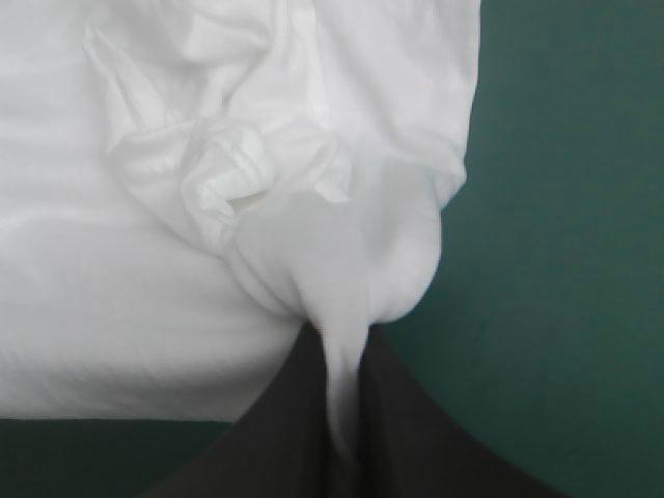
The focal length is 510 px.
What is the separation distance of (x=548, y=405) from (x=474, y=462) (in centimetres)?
18.1

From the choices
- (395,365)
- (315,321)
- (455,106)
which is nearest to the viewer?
(395,365)

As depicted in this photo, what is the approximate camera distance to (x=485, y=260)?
0.728 ft

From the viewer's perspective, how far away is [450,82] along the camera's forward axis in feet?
0.69

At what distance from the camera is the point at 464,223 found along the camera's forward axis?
22.1cm

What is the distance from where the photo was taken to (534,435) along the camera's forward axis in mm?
224

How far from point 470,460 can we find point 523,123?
7.05 inches

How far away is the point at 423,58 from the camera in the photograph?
0.686ft

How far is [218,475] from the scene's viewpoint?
64 mm

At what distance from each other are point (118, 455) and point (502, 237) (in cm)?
19.3

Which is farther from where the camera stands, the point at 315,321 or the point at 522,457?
the point at 522,457

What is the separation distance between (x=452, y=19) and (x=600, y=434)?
0.19 meters

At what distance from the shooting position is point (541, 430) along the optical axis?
224mm

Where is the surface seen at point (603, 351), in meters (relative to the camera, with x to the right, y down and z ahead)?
(0.117, 0.054, 0.222)

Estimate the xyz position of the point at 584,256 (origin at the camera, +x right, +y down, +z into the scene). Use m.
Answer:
(0.108, 0.014, 0.220)

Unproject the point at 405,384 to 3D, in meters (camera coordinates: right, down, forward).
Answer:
(0.013, 0.028, 0.089)

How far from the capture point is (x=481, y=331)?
0.733 feet

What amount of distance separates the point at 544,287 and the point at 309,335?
0.485 feet

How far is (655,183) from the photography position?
0.712ft

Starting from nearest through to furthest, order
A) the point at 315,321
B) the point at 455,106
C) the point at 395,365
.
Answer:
the point at 395,365, the point at 315,321, the point at 455,106

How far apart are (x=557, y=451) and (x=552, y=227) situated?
97 mm
